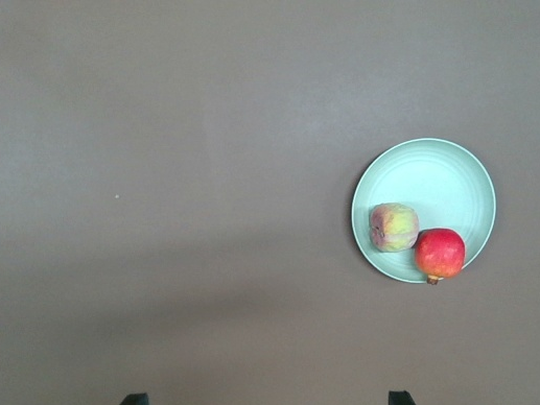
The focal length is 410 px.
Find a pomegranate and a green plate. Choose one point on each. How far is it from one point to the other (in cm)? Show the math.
Pomegranate: pixel (441, 245), depth ~ 58.6 cm
Green plate: pixel (433, 176), depth ~ 63.1 cm
Difference across the image ~ 10.9 cm
Depth difference = 63.1 - 58.6 = 4.5 cm
Distance = sqrt(difference across the image**2 + depth difference**2) = sqrt(10.9**2 + 4.5**2) = 11.8 cm
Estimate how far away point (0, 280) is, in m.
0.671
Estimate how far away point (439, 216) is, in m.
0.642
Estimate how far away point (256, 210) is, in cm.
64.7
